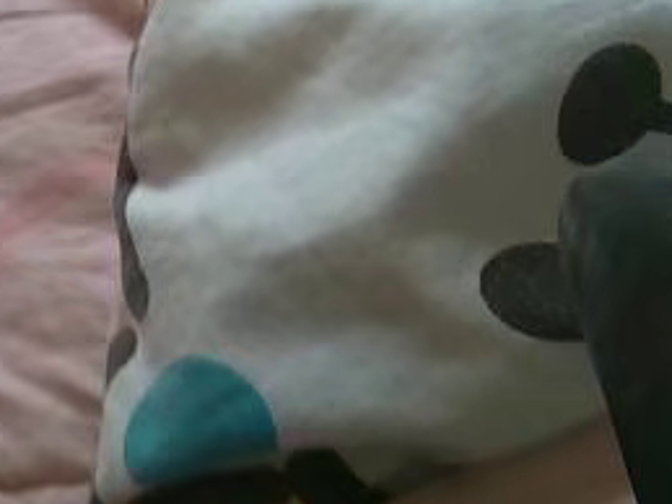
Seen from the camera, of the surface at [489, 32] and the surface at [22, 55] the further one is the surface at [22, 55].
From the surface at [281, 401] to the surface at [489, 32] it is 7.1cm.
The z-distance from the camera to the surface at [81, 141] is 24.5cm.
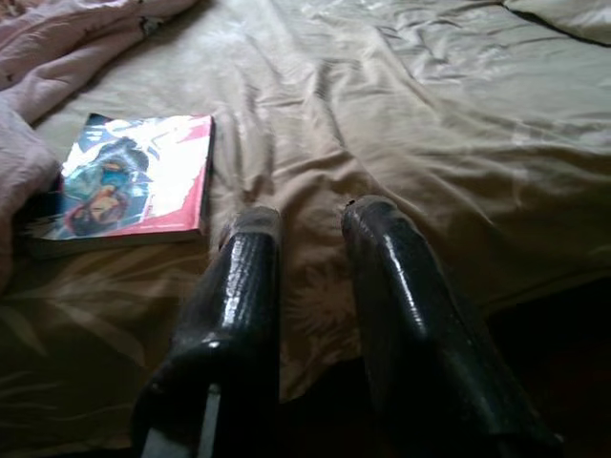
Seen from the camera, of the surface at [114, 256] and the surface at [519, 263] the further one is the surface at [519, 263].
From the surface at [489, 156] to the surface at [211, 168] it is 31.4cm.
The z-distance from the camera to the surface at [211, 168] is 41.9cm.
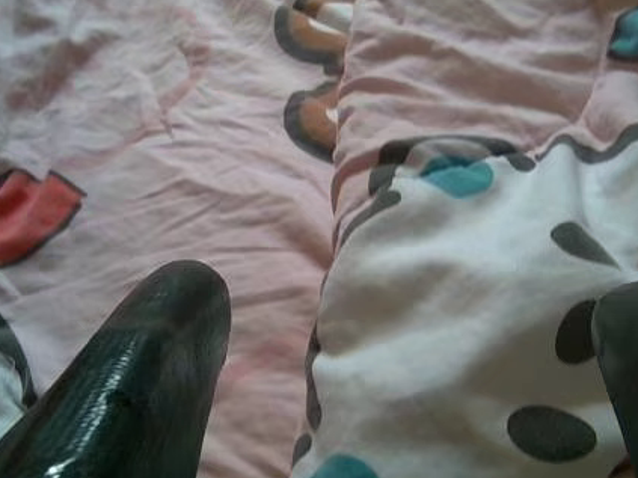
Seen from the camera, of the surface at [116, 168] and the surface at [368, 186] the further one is the surface at [116, 168].
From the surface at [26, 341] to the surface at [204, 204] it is 10.7cm.
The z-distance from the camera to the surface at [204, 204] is 32.2cm.
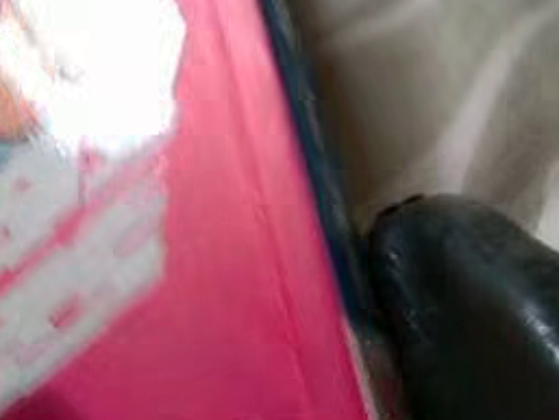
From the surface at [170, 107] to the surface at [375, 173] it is 2.6cm.
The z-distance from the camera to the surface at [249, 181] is 9.7cm.
